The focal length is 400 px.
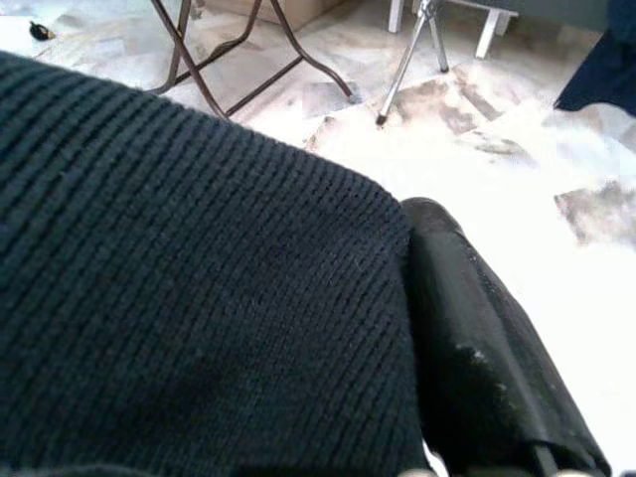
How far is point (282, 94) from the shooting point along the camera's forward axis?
1.318m

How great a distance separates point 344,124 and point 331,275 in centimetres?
120.3

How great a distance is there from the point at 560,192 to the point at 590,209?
0.079 m

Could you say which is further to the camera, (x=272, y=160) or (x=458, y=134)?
(x=458, y=134)

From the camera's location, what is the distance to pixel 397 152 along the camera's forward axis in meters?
1.134

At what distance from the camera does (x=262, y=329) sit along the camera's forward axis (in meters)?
0.060

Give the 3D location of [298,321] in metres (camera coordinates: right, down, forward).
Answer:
(-0.003, 0.013, 0.061)

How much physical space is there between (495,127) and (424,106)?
224mm

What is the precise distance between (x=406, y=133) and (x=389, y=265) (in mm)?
1189

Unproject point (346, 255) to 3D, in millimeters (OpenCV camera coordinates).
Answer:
(4, 4, 64)

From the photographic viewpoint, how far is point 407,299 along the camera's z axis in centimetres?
6.7

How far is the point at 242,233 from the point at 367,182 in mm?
26

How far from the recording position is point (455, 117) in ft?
4.062

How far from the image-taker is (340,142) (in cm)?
115.8

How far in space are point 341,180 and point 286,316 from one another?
0.024m

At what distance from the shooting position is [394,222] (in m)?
0.072

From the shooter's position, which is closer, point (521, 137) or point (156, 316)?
point (156, 316)

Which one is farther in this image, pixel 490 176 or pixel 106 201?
pixel 490 176

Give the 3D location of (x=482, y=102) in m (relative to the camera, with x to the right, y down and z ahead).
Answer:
(0.523, -0.420, 1.290)

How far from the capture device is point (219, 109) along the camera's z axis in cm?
101.9

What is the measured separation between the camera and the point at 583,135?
3.880 feet
